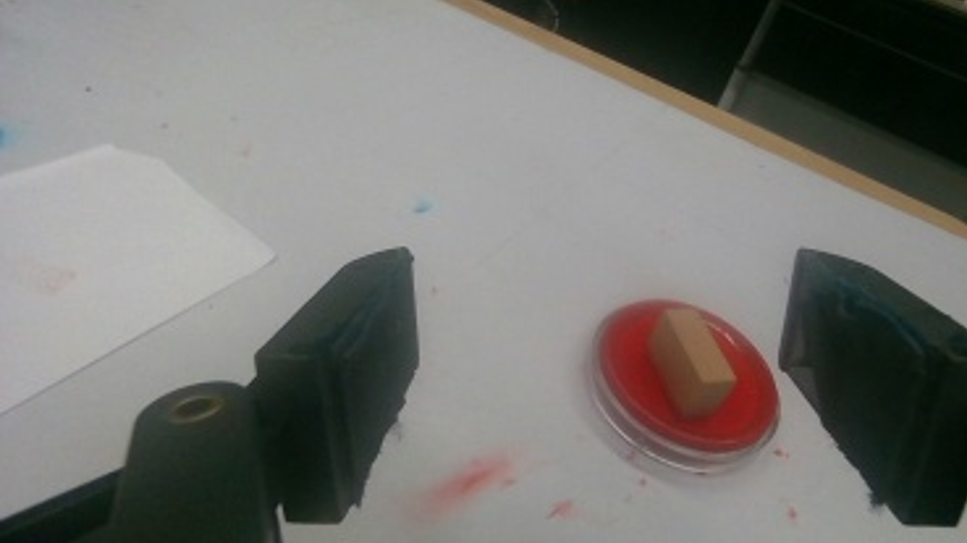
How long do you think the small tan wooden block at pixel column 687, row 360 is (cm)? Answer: About 4.2 cm.
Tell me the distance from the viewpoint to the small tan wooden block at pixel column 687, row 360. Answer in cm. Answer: About 20.9 cm.
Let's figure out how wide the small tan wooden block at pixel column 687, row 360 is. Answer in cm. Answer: About 2.4 cm.
